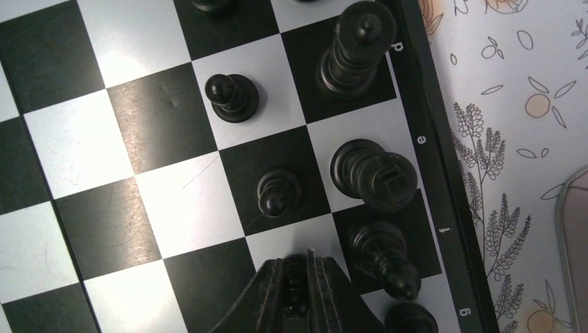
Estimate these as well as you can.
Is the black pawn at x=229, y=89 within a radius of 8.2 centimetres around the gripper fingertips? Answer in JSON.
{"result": true}
